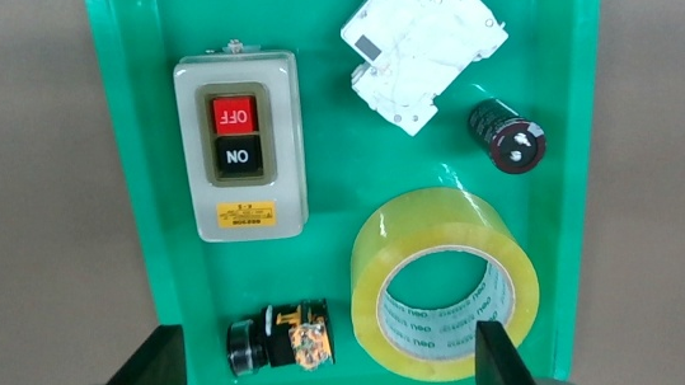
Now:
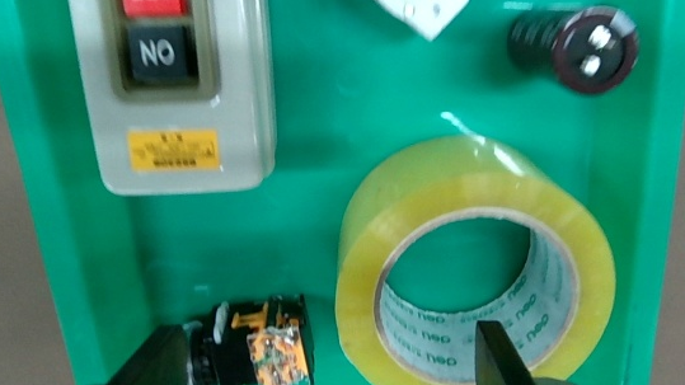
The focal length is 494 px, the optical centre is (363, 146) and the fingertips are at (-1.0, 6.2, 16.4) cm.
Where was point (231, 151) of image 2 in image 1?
[284, 214]
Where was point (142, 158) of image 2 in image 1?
[226, 219]
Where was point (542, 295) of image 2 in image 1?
[494, 298]
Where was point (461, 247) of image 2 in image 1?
[438, 266]
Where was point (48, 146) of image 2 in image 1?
[155, 209]
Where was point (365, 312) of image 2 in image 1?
[371, 312]
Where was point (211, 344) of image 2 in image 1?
[264, 336]
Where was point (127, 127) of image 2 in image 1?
[217, 202]
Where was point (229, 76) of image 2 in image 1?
[282, 168]
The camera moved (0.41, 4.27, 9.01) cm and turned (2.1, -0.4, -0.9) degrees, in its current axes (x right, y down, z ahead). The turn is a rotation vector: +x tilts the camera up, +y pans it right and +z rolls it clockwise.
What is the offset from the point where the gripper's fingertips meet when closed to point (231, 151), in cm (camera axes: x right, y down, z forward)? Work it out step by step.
Same point in image 1: (284, 214)
Lens distortion: small
Without the rotation = (284, 214) rotated by (-2.1, 0.4, 0.9) degrees = (286, 231)
Shift in y = 231 - 151 = 80 px
Pixels from centre = 231 - 146 = 85 px
Depth = (focal length · move down - pixels from centre · move ahead) / shift = (494 · 4.27 - 85 · 9.01) / 80 = (2109.38 - 765.85) / 80 = 1343.53 / 80 = 16.8 cm
Right of the camera = (x - centre x) · depth / focal length = (231 - 363) · 16.8 / 494 = -4.5 cm
Down from the camera = (y - centre y) · depth / focal length = (151 - 146) · 16.8 / 494 = 0.2 cm
Offset = (right, down, depth) - fingertips = (-4.5, 0.2, 16.8) - (-1.0, 6.2, 16.4) = (-3.5, -6.0, 0.4) cm
Would the fingertips close on that exact spot? no
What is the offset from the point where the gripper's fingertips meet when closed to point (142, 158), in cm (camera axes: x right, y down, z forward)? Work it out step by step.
Same point in image 1: (226, 219)
Lens distortion: small
Without the rotation = (226, 219) rotated by (-2.1, 0.4, 0.9) degrees = (228, 235)
Shift in x = 228 - 142 = 86 px
Pixels from centre = 228 - 363 = -135 px
Depth = (focal length · move right - pixels from centre · move ahead) / shift = (494 · 0.41 - (-135) · 9.01) / 86 = (202.54 - (-1216.35)) / 86 = 1418.89 / 86 = 16.5 cm
Right of the camera = (x - centre x) · depth / focal length = (142 - 363) · 16.5 / 494 = -7.4 cm
Down from the camera = (y - centre y) · depth / focal length = (158 - 146) · 16.5 / 494 = 0.4 cm
Offset = (right, down, depth) - fingertips = (-7.4, 0.4, 16.5) - (-1.0, 6.2, 16.4) = (-6.4, -5.8, 0.1) cm
Would the fingertips close on that exact spot? no
